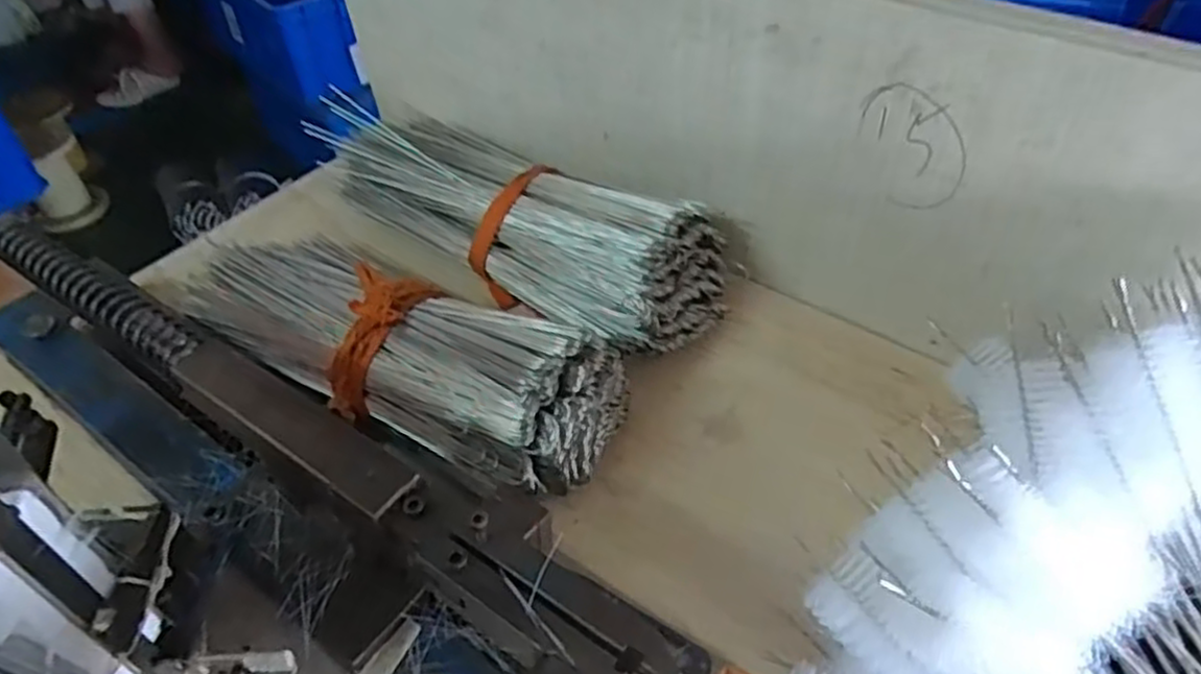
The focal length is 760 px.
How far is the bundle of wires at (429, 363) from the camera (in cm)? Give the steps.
Edges: (208, 253), (591, 475)
True size ~ 33.5 cm
Size in pixels = sqrt((591 - 208)**2 + (475 - 253)**2) = 443 px
Depth = focal length * true size / size in pixels = 760 * 33.5 / 443 = 57.5 cm
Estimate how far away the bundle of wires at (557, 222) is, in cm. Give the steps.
Edges: (306, 130), (723, 268)
True size ~ 38.6 cm
Size in pixels = sqrt((723 - 306)**2 + (268 - 130)**2) = 439 px
Depth = focal length * true size / size in pixels = 760 * 38.6 / 439 = 66.8 cm
